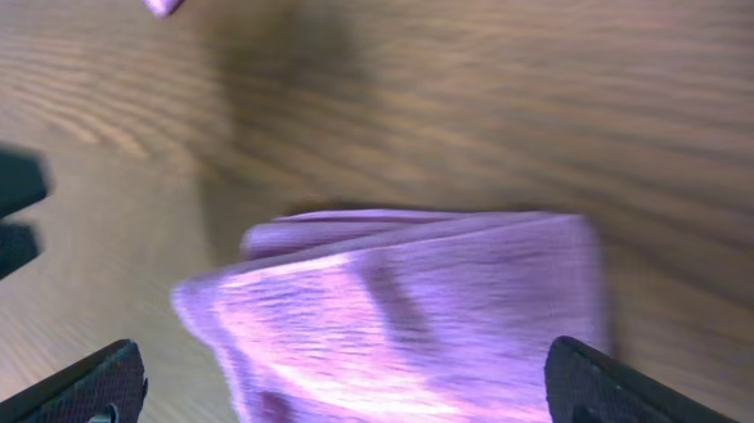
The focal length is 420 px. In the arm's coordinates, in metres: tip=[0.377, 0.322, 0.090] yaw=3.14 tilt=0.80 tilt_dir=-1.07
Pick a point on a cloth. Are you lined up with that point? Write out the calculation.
Cloth: at (386, 318)
Where the gripper would land if lowered vertically: (428, 351)
Error right in the image ≈ -0.014 m
Error up in the image ≈ 0.013 m
Image right, in the arm's axes = (cos(yaw), sin(yaw)) = (cos(3.14), sin(3.14)) = (-1.000, 0.002)
Image up, in the arm's axes = (-sin(yaw), cos(yaw)) = (-0.002, -1.000)
Move = error right × image right + error up × image up = -0.014 × (-1.000, 0.002) + 0.013 × (-0.002, -1.000) = (0.014, -0.013) m
New position = tip + move = (0.377, 0.322) + (0.014, -0.013) = (0.391, 0.309) m
Length of the move = √(0.014² + (-0.013)²) = 0.019 m
Lined up (within 0.02 m)? 0.019 < 0.02, so yes
